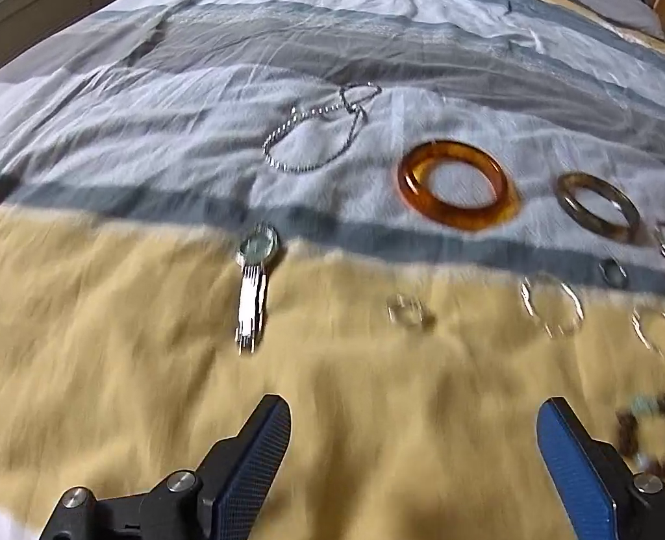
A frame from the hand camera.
the bed @ (80, 346) range from camera	17.0 centimetres
additional distance the small watch @ (254, 283) beyond the point at (189, 480)	12.2 centimetres
depth of the point at (632, 414)	14.8 centimetres
the point at (263, 529)/the point at (80, 253) closer to camera	The point at (263, 529)
the point at (571, 450) distance from lens	7.6 centimetres
sensor-to-point at (597, 237) distance	23.0 centimetres
depth reading for the point at (608, 319)	19.0 centimetres
